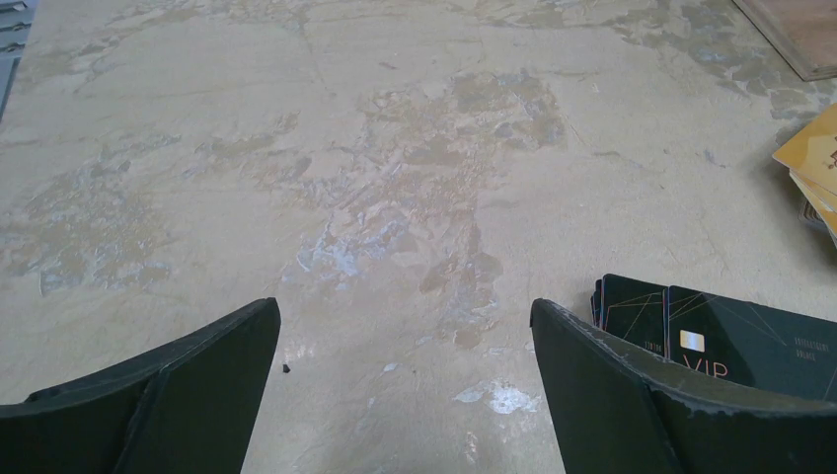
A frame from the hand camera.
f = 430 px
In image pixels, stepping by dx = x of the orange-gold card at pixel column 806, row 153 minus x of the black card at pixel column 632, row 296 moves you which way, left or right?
right

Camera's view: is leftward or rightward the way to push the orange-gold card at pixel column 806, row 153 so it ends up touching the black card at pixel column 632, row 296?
leftward

